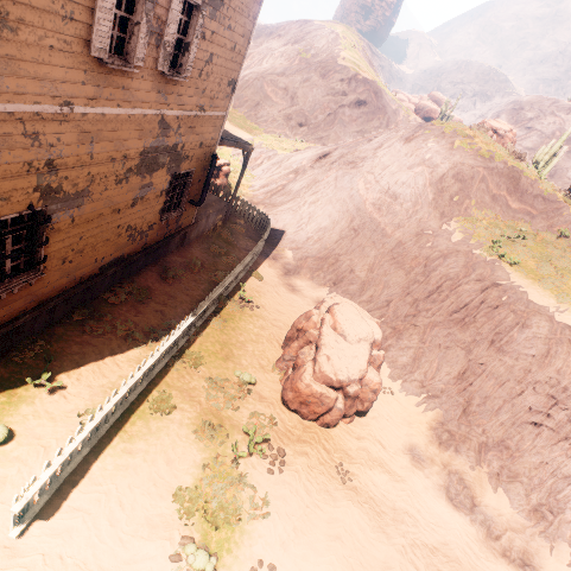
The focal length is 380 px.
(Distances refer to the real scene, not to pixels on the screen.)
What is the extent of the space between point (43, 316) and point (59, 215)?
260 cm

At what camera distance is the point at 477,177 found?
61.6ft

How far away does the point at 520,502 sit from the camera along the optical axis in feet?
32.8

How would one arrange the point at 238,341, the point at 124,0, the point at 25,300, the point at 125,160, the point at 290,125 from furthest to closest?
the point at 290,125
the point at 238,341
the point at 125,160
the point at 25,300
the point at 124,0

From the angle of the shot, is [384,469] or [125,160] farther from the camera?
[384,469]

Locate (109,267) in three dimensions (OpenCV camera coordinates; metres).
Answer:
(-4.61, -0.41, 10.30)

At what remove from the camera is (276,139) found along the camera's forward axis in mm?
31423

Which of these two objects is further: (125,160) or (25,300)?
(125,160)

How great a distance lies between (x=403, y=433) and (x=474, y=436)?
2.43 metres

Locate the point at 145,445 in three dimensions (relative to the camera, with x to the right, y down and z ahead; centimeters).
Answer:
(-280, 325, 748)

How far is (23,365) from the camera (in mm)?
8005

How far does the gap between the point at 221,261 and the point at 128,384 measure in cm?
824

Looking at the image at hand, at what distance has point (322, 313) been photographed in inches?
502

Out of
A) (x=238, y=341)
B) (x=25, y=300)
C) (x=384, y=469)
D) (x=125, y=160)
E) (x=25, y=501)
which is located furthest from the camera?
(x=238, y=341)

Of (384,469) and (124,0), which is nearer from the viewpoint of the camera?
(124,0)

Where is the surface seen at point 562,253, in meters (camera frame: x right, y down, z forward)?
(12.27, -1.36, 16.52)

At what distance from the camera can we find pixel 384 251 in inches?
665

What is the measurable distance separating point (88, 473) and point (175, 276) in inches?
290

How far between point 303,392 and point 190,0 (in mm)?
8924

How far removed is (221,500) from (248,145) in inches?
553

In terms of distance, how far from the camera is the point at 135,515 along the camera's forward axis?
6393 mm

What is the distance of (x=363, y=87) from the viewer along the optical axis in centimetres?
4555

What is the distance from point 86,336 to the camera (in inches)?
366
